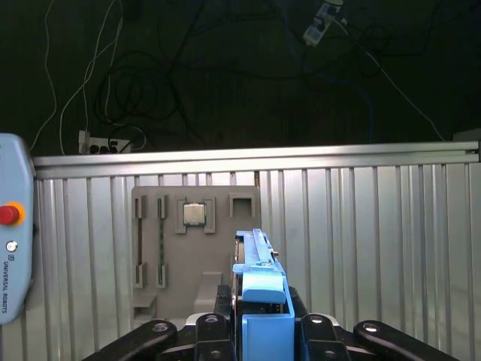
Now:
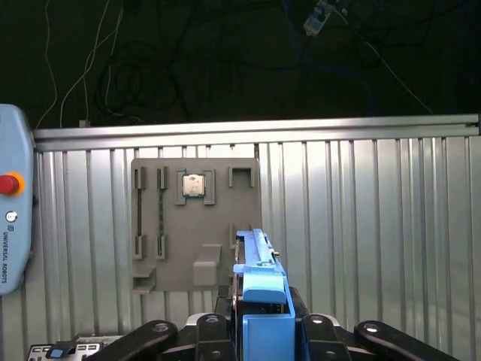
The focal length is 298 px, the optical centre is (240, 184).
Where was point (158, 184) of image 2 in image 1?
[159, 213]
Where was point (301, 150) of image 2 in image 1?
[302, 177]
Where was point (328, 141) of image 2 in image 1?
[329, 169]
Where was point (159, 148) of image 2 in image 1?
[160, 176]
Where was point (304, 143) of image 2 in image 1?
[305, 170]
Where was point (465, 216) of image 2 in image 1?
[465, 243]
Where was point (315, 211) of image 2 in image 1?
[315, 238]
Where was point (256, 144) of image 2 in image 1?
[257, 171]
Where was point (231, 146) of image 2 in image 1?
[232, 173]
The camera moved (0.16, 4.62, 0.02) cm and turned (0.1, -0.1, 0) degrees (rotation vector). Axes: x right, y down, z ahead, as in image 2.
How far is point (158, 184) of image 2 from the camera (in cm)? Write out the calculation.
Same point in image 1: (159, 213)
Lens distortion: small
Without the rotation = (159, 213) rotated by (-0.1, 0.1, 0) degrees = (160, 214)
Parallax in y = 214 - 184 = 30 px
Pixels from centre = 214 - 184 = 30 px
Depth = (focal length * move down - pixels from centre * move ahead) / parallax = (298 * 4.62 - 30 * 0.02) / 30 = (1376.76 - 0.6) / 30 = 1376.16 / 30 = 45.9 cm
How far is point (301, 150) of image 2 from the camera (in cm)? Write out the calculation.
Same point in image 1: (302, 177)
Lens distortion: small
Without the rotation = (302, 177) rotated by (-0.1, 0.1, 0) degrees = (303, 178)
Parallax in y = 178 - 150 = 28 px
Pixels from centre = 178 - 184 = -6 px
Depth = (focal length * move down - pixels from centre * move ahead) / parallax = (298 * 4.62 - (-6) * 0.02) / 28 = (1376.76 - (-0.12)) / 28 = 1376.88 / 28 = 49.2 cm
